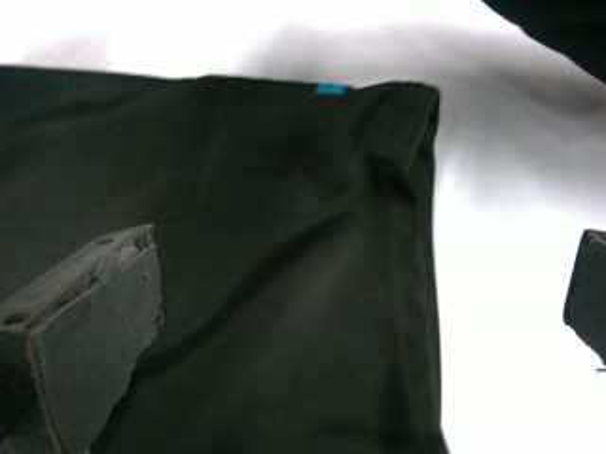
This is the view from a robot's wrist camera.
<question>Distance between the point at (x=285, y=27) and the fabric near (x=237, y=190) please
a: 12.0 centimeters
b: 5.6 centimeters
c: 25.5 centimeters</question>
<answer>a</answer>
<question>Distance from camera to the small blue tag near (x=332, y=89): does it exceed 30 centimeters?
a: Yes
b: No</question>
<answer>b</answer>
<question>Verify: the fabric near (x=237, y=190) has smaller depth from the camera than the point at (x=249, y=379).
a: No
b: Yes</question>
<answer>a</answer>
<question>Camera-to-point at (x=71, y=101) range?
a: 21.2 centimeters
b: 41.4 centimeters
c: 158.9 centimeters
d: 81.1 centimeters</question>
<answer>a</answer>
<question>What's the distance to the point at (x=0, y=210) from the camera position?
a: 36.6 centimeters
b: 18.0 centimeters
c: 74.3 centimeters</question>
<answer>b</answer>
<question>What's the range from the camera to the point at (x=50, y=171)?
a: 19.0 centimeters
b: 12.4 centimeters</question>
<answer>a</answer>
